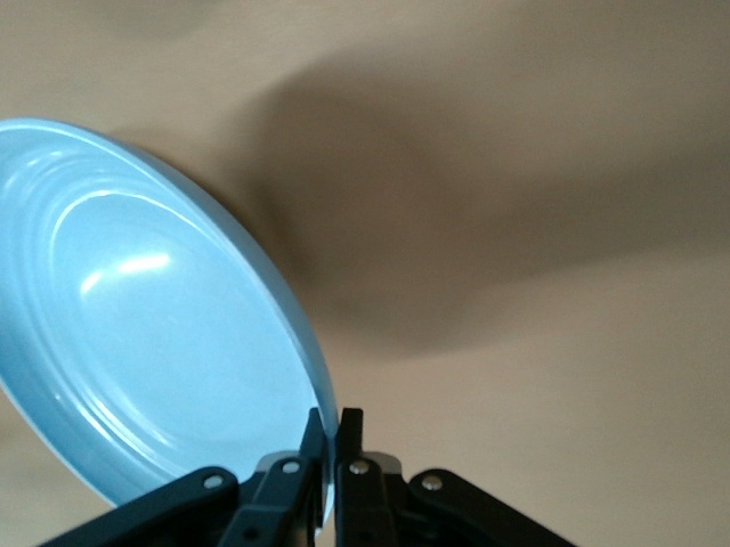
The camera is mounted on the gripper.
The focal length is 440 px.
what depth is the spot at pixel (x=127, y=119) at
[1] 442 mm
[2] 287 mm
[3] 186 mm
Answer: 2
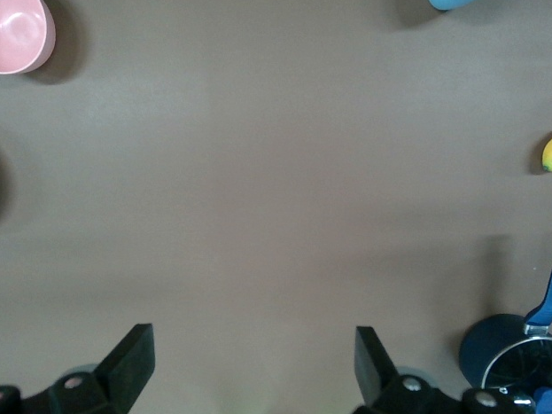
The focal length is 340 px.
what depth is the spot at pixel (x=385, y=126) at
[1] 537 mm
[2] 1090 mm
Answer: 1
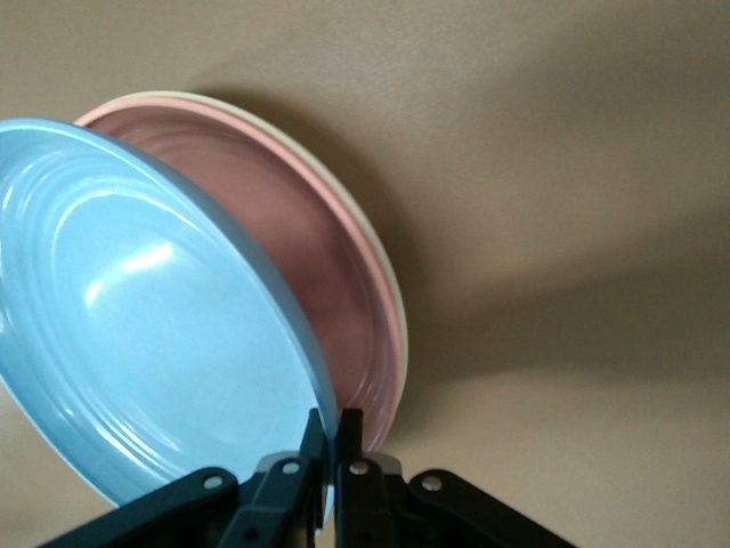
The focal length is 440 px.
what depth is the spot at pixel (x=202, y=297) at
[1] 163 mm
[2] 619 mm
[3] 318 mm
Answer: 1
